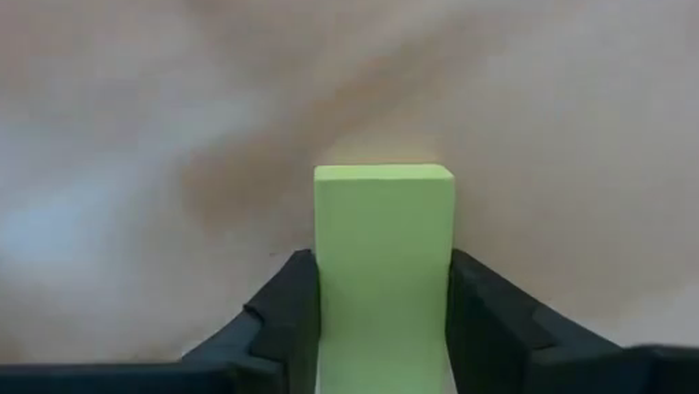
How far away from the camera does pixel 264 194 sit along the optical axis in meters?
0.108

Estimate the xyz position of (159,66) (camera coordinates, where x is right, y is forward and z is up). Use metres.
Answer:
(-0.043, 0.099, 0.030)

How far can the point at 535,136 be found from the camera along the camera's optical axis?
4.14 inches

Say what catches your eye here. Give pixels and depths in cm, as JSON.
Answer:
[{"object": "yellow-green block", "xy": [385, 275], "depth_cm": 9.5}]

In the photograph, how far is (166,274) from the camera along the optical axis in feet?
0.375

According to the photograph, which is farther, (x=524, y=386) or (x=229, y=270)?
(x=229, y=270)

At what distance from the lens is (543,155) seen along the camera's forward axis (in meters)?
0.106

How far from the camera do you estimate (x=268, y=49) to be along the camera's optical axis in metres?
0.099

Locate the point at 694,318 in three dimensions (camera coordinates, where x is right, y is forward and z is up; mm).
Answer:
(92, 119, -32)

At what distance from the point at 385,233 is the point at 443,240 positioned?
1.3cm

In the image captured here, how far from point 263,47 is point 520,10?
5.7cm

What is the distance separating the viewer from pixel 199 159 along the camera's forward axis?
0.347 ft

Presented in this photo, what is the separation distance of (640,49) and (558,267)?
54mm

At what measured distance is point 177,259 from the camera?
11.3cm

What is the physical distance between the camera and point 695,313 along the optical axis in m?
0.119

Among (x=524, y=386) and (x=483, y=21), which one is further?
(x=483, y=21)
